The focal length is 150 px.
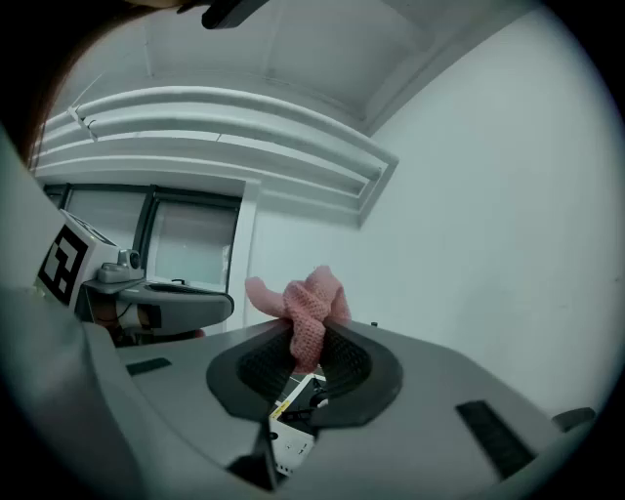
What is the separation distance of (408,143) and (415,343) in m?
1.323

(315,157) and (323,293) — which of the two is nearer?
(323,293)

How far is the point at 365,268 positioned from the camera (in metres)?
1.212

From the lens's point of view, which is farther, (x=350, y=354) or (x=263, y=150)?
(x=263, y=150)

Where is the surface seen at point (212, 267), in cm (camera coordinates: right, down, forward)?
(-84.2, 18.3, 112.4)

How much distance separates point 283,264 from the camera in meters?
1.065

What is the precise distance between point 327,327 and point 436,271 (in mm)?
888

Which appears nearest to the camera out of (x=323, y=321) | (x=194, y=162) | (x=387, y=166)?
(x=323, y=321)

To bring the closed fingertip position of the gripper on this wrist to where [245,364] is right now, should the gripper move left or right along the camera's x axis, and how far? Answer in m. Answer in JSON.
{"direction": "left", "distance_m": 0.023}

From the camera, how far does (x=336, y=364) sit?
7.9 cm

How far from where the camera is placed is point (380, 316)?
0.978 meters

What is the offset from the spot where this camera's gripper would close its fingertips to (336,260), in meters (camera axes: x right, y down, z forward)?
(0.228, 0.070, 1.126)

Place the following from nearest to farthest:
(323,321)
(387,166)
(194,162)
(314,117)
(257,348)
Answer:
(257,348) → (323,321) → (314,117) → (194,162) → (387,166)

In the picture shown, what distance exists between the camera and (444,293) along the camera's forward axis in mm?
590

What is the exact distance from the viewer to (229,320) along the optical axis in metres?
0.818

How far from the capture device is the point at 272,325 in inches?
3.44

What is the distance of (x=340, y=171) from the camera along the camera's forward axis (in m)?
1.229

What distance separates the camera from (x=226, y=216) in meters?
1.217

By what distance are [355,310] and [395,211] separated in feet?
2.879

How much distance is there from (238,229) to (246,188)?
32.0 cm

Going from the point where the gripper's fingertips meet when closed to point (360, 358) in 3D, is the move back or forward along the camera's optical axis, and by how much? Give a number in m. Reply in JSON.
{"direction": "back", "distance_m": 0.046}

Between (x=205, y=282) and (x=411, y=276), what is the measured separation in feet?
5.106

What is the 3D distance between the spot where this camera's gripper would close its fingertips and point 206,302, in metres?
0.086

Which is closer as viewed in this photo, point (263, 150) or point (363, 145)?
point (363, 145)

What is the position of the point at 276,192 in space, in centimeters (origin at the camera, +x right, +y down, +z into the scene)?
(-26.9, -42.5, 112.7)

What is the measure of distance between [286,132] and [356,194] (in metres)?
0.908

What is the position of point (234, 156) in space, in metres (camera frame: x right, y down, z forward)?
(-0.619, -0.731, 1.024)
